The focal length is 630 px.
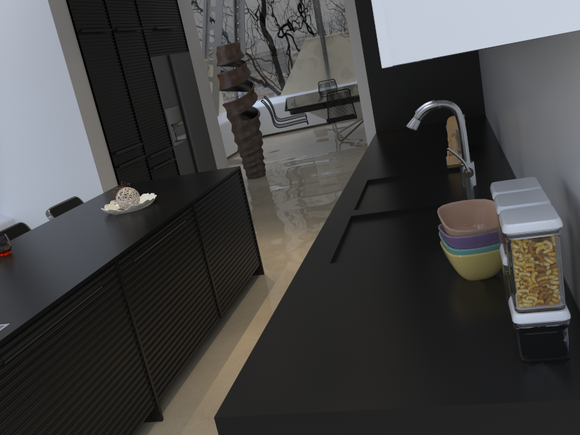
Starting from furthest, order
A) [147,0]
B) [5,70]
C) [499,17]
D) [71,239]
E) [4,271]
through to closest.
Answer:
[147,0]
[5,70]
[71,239]
[4,271]
[499,17]

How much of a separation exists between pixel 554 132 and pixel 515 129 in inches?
40.6

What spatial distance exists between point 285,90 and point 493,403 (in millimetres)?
12314

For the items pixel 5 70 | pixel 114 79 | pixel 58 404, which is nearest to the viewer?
pixel 58 404

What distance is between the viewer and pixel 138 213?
3.66 metres

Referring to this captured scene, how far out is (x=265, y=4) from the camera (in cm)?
1229

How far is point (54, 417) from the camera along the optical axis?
231 centimetres

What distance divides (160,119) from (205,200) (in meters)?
2.93

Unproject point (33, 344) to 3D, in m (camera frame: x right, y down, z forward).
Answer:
(-0.92, 0.45, 2.25)

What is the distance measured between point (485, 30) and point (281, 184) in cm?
695

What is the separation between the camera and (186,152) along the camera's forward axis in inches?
278

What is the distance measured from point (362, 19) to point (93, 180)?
8.60 ft

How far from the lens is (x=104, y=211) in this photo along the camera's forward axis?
12.3ft

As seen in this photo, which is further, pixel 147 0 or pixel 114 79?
pixel 147 0

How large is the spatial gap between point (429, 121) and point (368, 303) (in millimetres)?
3212

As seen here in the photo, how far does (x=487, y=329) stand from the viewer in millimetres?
1492

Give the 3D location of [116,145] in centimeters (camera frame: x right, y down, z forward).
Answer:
(-158, -66, 572)

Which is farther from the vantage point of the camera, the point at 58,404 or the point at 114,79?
the point at 114,79

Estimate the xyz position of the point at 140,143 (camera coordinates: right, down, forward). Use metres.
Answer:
(-1.44, -0.71, 6.07)

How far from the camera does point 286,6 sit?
1233cm

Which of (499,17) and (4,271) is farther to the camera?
(4,271)

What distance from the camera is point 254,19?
12.4 metres

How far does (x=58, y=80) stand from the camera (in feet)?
17.1
